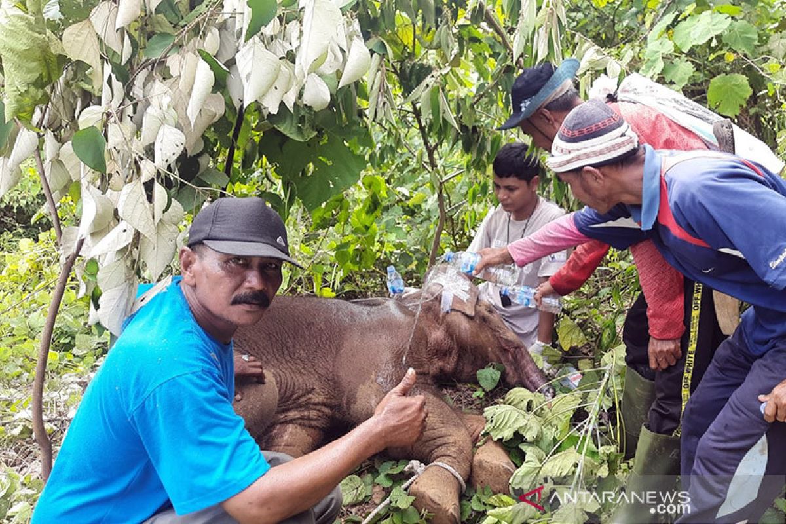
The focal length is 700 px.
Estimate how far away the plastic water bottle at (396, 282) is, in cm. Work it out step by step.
Opposite edges: (391, 265), (397, 295)
True size: about 19.3 cm
Size in the image = sqrt((397 - 391)^2 + (295 - 265)^2) = 31 px
Distance = focal length * true size / size in the image = 700 * 19.3 / 31 = 435.8 cm
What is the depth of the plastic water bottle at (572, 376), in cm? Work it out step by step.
Opposite edges: (572, 366), (572, 390)
True size: about 13.9 cm
Size in the image = 390 - 366 = 24 px
Distance = focal length * true size / size in the image = 700 * 13.9 / 24 = 405.4 cm
